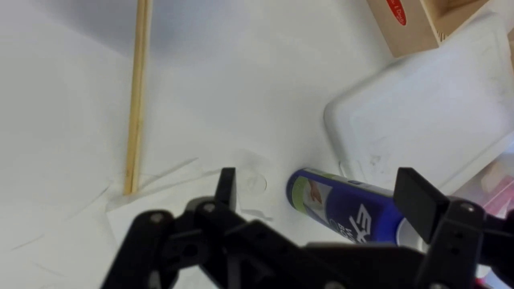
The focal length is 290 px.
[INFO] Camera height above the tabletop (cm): 29
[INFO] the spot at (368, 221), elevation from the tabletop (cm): 12
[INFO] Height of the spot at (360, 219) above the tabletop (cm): 11
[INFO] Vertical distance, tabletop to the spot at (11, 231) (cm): 0
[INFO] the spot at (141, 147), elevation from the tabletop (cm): 0
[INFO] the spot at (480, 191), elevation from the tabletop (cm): 2
